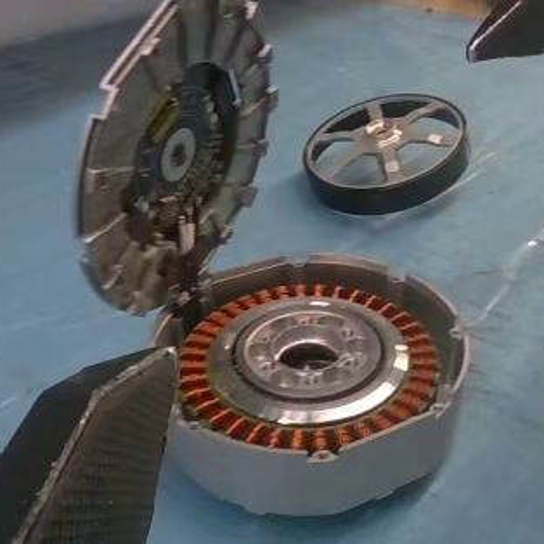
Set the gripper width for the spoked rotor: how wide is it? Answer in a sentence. The spoked rotor has a width of 8.0cm.
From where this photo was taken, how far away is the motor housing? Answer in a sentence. From the viewpoint of this photo, the motor housing is 18.9cm away.
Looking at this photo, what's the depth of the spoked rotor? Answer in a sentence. The spoked rotor is at a depth of 32.8cm.
